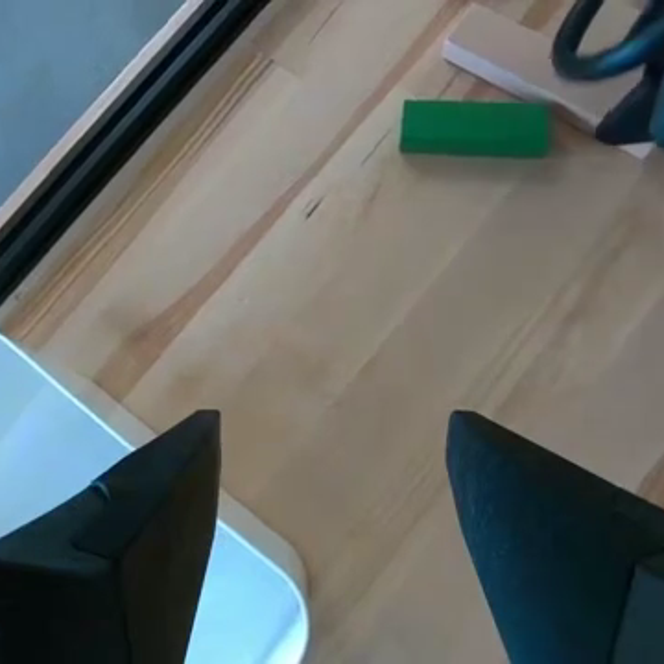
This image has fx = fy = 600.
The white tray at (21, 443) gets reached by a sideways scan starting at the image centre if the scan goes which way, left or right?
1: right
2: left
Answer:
2
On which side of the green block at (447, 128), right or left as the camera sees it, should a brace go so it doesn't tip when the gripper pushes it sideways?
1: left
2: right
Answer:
2
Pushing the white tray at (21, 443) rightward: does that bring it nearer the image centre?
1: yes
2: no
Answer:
1
